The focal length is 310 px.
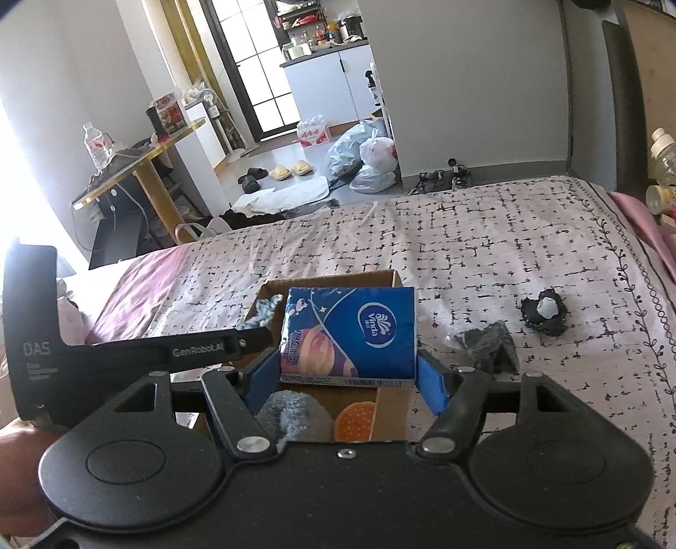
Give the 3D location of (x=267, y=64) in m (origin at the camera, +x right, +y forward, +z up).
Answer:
(-0.789, 2.510, 2.110)

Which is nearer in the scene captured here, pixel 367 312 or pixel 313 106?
pixel 367 312

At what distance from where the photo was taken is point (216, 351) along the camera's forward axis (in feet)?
0.52

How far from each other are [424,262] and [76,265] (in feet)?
5.92

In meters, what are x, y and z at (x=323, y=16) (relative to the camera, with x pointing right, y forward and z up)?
(-0.213, 2.080, 2.349)

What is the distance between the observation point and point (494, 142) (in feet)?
4.26

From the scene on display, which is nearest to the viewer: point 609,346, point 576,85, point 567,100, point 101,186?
point 609,346

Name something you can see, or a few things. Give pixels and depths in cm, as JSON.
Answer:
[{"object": "white ball", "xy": [543, 311], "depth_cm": 30.8}, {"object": "blue Vinda tissue pack", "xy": [355, 333], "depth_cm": 13.7}]

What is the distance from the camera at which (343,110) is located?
236.7 centimetres

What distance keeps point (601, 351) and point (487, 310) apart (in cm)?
15.3

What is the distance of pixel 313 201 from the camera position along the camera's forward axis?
5.454 feet

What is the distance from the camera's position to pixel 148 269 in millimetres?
699

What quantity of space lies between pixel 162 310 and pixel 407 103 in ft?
4.18

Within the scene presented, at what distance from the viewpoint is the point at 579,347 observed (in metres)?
0.27

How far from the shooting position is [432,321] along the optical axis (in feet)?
1.22

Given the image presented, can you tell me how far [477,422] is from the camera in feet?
0.21

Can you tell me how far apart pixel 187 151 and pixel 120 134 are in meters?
0.45

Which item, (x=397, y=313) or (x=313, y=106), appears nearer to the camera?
(x=397, y=313)
